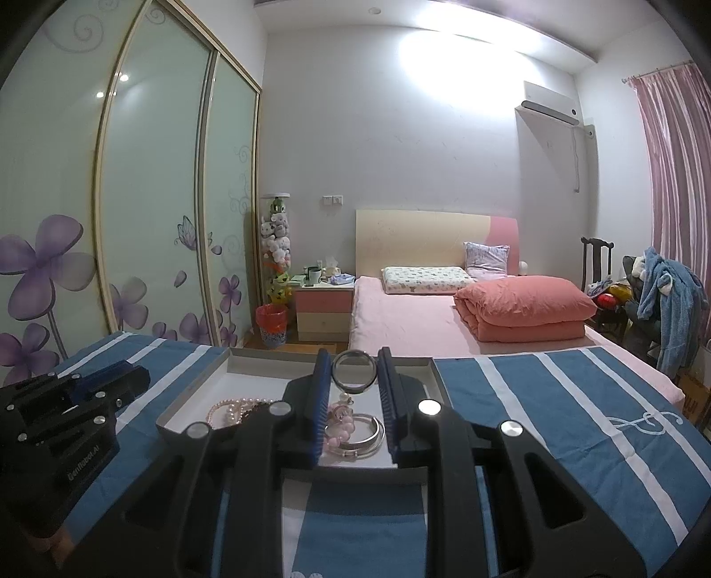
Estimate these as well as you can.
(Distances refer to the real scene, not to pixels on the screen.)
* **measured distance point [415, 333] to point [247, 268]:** 149 cm.
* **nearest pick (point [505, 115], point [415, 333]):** Point [415, 333].
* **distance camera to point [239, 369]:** 40 cm.
